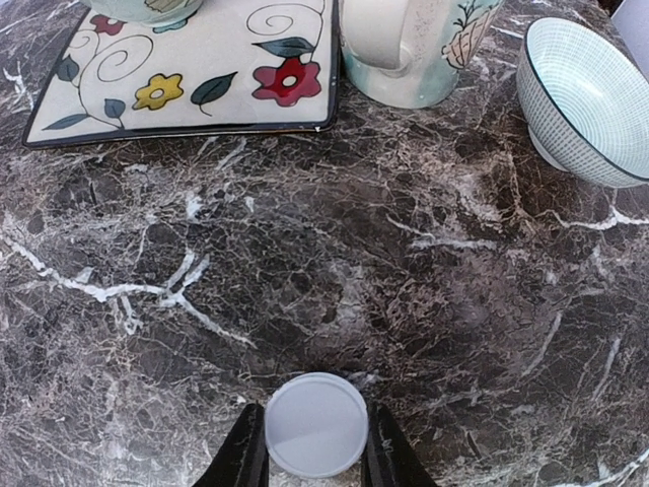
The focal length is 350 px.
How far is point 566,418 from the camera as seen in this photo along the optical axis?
0.14m

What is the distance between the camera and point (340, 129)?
7.28 inches

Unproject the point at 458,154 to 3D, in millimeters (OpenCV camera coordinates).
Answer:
(81, -50, 180)

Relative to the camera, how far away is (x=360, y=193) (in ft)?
0.57

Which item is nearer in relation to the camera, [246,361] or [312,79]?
[246,361]

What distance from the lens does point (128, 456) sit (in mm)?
137

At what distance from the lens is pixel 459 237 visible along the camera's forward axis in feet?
0.55

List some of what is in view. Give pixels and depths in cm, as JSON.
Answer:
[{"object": "small white bottle", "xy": [314, 421], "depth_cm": 8.5}]

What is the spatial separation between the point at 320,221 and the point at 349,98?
78 millimetres

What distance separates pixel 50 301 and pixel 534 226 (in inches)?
11.03

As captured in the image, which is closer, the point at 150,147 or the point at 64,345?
the point at 64,345

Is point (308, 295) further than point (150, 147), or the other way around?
point (150, 147)

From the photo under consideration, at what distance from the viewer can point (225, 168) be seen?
0.18m

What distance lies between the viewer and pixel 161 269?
164mm

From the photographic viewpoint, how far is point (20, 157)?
188mm

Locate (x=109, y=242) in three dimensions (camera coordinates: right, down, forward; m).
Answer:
(-0.113, -0.001, 0.169)

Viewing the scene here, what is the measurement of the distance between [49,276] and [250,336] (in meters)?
0.13

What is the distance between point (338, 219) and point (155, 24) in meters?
0.19
